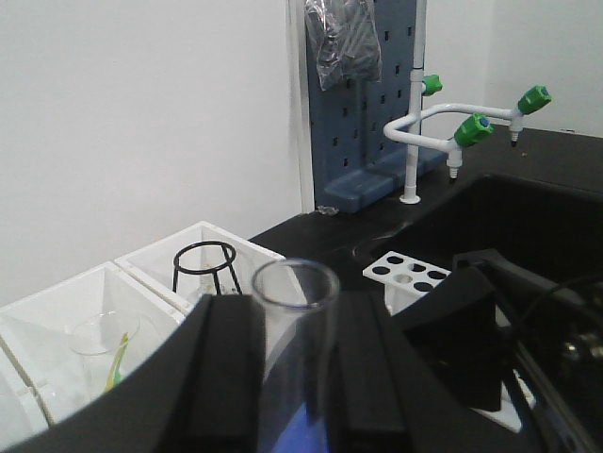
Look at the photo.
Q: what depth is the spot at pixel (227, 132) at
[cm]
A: 82.2
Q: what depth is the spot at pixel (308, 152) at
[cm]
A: 97.0
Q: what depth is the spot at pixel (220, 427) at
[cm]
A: 7.9
